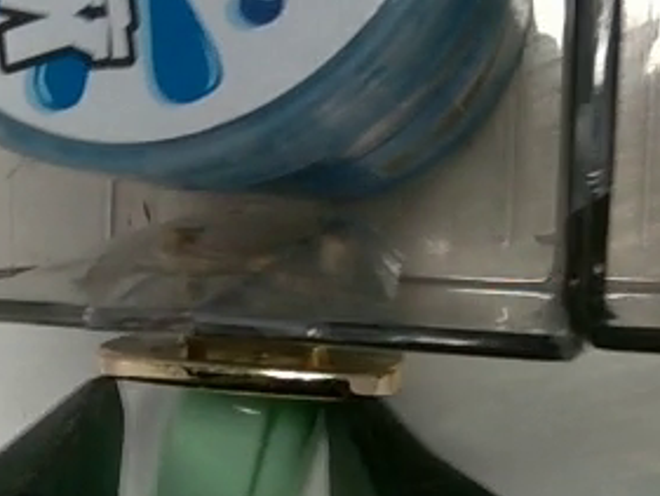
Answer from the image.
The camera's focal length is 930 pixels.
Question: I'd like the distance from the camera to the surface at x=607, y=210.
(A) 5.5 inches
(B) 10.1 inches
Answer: A

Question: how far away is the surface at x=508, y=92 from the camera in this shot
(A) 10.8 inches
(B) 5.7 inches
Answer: B

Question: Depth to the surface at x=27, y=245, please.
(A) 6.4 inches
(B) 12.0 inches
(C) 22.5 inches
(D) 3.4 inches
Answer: A

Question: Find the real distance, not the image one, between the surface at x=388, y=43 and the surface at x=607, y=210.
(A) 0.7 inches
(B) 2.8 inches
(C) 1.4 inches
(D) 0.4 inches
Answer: B

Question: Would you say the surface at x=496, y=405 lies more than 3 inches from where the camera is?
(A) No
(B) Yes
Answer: B

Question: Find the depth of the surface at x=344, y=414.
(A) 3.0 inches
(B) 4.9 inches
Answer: B

